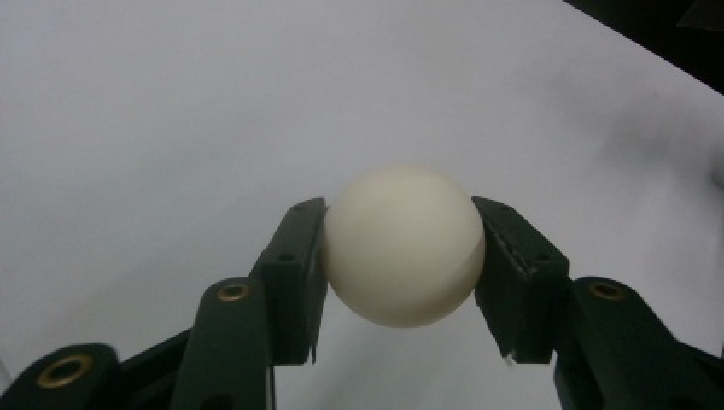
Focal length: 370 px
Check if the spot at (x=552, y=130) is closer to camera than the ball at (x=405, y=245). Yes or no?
No.
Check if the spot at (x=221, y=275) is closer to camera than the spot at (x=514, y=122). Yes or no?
Yes.
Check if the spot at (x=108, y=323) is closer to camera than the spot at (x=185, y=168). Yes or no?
Yes.
